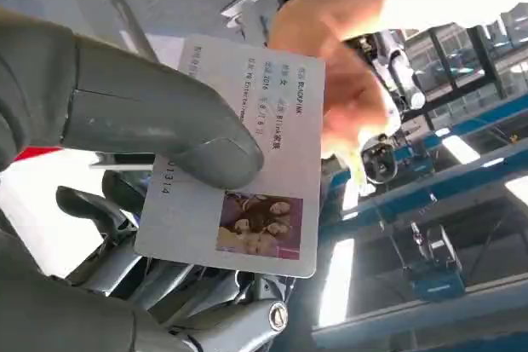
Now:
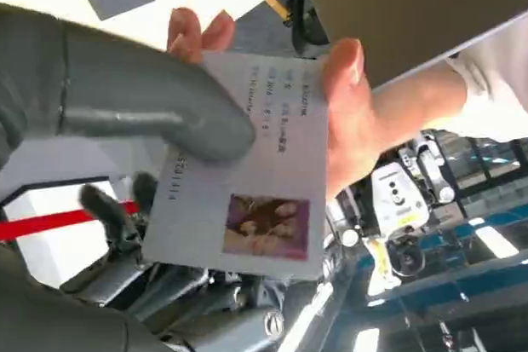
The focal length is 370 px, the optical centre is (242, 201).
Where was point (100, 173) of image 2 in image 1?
hidden
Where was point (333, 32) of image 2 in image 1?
out of view
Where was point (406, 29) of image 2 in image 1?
out of view
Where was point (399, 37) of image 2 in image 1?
out of view
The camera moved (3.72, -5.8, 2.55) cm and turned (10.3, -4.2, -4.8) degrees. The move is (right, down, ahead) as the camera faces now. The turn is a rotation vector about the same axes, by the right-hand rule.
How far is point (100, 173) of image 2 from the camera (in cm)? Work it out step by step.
Same point in image 1: hidden, so can't triangulate
Estimated depth: about 271.0 cm
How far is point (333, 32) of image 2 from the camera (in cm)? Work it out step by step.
Same point in image 1: out of view, so can't triangulate
Estimated depth: about 27.0 cm
